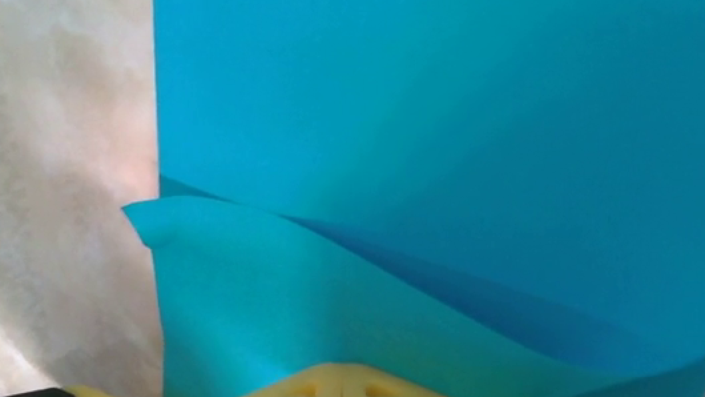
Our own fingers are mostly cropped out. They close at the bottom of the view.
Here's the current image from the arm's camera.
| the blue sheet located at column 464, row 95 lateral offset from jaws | Right by 15 millimetres. |
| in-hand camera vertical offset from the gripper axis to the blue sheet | Up by 54 millimetres. |
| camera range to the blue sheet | 67 millimetres. |
